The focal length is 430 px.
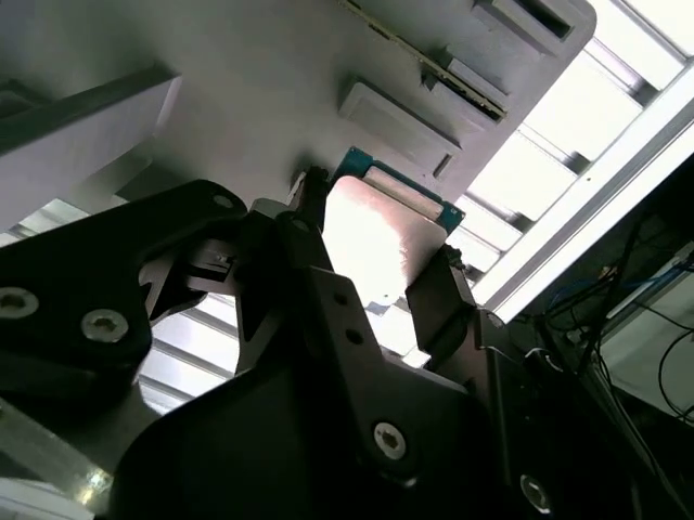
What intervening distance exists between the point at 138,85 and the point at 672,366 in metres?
1.51

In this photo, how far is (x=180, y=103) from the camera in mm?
199

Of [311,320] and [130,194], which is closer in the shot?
[311,320]

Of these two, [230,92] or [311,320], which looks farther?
[230,92]

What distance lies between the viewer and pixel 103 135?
15.0cm

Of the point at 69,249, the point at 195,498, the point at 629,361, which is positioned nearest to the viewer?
the point at 195,498

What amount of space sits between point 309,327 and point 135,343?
2.9 centimetres

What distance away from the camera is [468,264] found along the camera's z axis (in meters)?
0.25

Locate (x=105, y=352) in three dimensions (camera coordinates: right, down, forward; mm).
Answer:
(-34, 13, 61)

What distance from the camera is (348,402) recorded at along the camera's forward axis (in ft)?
0.21

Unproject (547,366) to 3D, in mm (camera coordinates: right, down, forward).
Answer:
(50, 27, 106)

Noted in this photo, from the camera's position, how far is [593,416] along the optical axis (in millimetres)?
92

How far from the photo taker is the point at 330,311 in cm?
8.1

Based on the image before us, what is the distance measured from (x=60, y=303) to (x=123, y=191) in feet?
0.46

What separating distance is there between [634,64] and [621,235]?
3.730ft

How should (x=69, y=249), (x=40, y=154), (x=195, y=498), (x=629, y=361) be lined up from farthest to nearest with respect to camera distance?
(x=629, y=361) > (x=40, y=154) > (x=69, y=249) > (x=195, y=498)

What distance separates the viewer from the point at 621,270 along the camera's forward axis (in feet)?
3.44

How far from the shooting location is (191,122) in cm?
20.4

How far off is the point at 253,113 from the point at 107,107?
0.07 metres

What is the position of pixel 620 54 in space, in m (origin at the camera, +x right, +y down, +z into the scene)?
(0.121, -0.089, 0.186)

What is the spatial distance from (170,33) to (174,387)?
0.778 feet

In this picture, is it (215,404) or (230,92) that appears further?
(230,92)

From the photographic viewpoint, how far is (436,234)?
0.467 ft
